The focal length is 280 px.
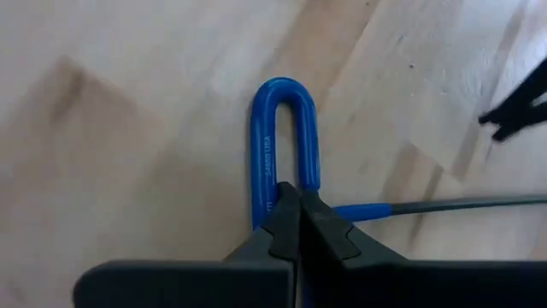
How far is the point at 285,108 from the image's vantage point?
100mm

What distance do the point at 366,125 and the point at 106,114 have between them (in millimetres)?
89

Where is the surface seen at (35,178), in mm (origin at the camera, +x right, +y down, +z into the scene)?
(-66, 6, 76)

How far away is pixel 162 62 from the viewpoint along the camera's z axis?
87mm

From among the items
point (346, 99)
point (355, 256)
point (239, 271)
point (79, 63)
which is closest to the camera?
point (239, 271)

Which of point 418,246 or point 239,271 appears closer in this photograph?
point 239,271

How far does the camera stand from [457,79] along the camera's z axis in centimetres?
12.7

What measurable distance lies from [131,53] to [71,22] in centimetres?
1.8

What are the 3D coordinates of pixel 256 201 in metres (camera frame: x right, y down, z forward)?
(-0.006, 0.015, 0.091)

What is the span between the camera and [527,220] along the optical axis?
0.450 ft

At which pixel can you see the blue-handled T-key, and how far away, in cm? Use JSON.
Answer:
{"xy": [282, 120], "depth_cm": 10.0}

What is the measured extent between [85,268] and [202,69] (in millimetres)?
69

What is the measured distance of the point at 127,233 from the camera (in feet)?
0.268

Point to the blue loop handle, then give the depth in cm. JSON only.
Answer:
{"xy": [312, 175], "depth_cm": 9.7}

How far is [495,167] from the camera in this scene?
13.2 centimetres

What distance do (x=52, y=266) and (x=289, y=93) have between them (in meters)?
0.087

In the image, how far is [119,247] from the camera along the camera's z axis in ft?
0.266

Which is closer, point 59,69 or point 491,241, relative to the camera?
point 59,69

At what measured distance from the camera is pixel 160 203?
3.27 inches
